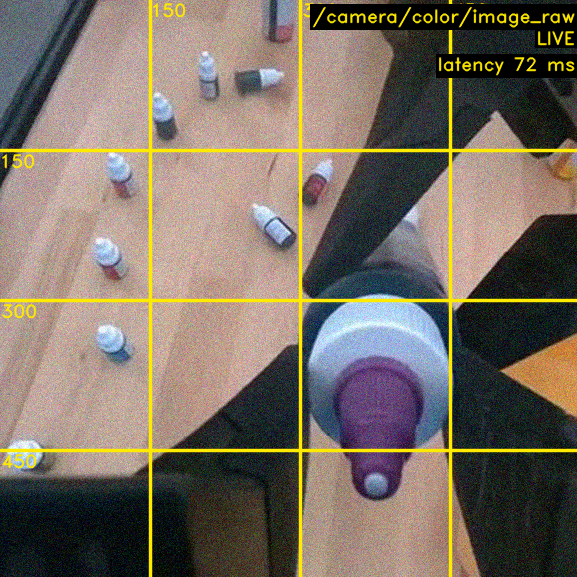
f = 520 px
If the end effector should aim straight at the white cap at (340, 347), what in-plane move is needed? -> Left by 0.6 cm; up by 1.3 cm
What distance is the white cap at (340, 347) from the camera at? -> Around 9.2 cm
